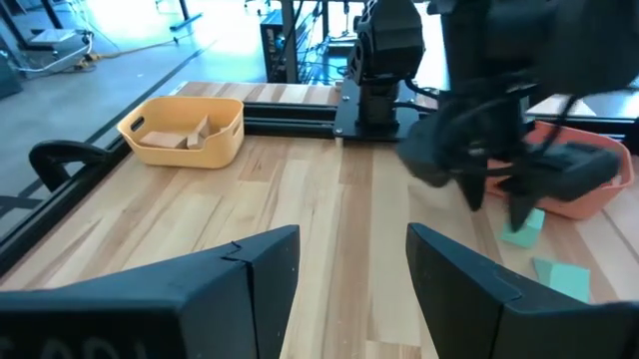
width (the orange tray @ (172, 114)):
0.163m
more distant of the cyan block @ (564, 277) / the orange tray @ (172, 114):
The orange tray
